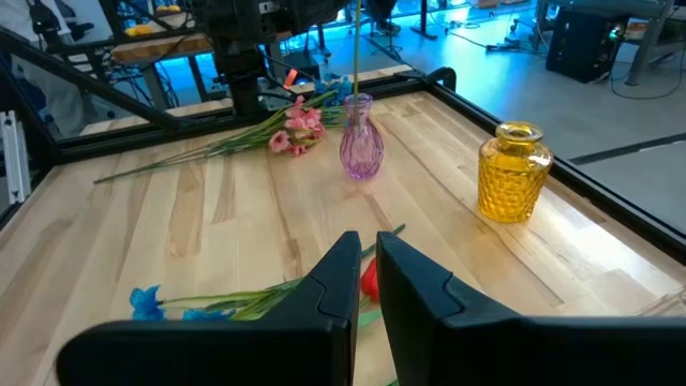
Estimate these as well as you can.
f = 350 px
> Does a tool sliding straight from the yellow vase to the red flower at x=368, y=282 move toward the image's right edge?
no
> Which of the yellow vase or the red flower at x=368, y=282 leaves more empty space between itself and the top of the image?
the red flower
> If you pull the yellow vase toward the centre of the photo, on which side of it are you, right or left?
left
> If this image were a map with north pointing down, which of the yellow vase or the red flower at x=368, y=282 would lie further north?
the red flower
